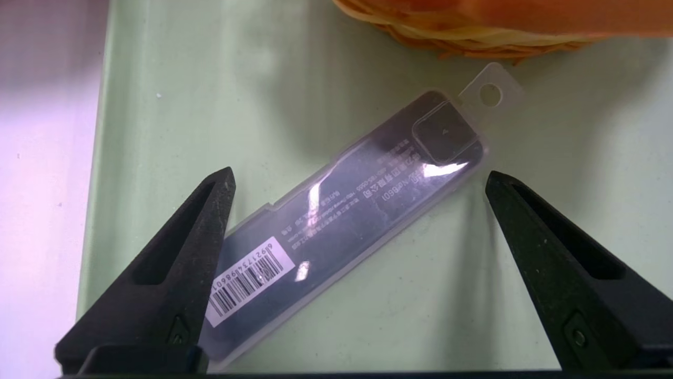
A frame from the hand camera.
Tell me how far into the scene the point at (169, 106) sits, measured from the camera. Give it in centimeters. Format: JSON
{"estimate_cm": 14.2}
Quick one: depth of the point at (63, 180)? Give it in centimeters. Format: JSON
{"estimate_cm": 13.8}
Guess how far the point at (505, 310) is from the lens. Give it in centimeters. Format: JSON
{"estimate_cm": 12.5}
Could you tell me how far apart the point at (53, 180) and the point at (120, 153) really are? Give it in centimeters. Format: JSON
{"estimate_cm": 3.1}
Depth to the point at (53, 180), please. Give it in centimeters. Format: JSON
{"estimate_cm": 13.8}
